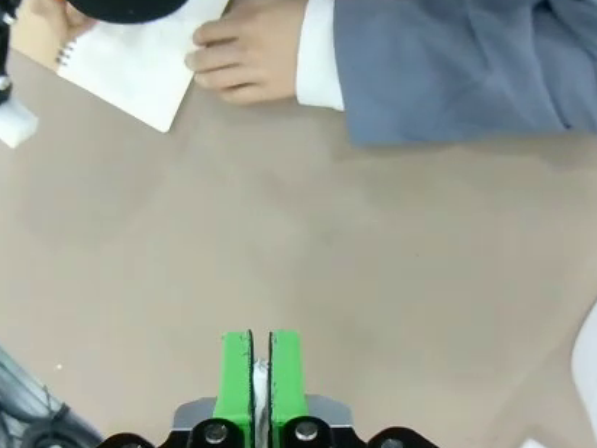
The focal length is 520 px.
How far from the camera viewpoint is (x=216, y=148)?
450 millimetres

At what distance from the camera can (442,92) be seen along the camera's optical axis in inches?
13.90

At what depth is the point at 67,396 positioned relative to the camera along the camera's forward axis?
560 millimetres

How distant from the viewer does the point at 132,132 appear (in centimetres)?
46.7

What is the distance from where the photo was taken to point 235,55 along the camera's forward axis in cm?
38.7

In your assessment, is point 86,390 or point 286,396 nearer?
point 286,396

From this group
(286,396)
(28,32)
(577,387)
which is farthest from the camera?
(28,32)

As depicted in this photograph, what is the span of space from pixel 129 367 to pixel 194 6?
1.196ft

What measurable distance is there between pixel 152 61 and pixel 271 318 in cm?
25.5

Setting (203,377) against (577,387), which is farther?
(203,377)

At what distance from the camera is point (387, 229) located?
427 mm

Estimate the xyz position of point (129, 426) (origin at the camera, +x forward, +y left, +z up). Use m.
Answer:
(0.543, 0.192, -0.227)

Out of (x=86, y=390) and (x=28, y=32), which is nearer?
(x=28, y=32)

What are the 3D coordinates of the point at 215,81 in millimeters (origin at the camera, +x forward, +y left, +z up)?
(406, 66, 113)

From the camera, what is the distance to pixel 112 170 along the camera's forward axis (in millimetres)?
481

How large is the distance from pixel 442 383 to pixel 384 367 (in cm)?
5.4

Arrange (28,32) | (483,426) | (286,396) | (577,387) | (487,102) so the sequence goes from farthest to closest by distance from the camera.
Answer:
(28,32), (483,426), (577,387), (487,102), (286,396)

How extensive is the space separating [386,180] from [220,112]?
152 millimetres

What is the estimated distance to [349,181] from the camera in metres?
0.427

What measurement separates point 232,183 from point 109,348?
232mm

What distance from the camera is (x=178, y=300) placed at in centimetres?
49.0

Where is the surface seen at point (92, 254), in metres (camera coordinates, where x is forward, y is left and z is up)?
(0.506, 0.210, -0.030)

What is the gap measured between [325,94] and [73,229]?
297 millimetres
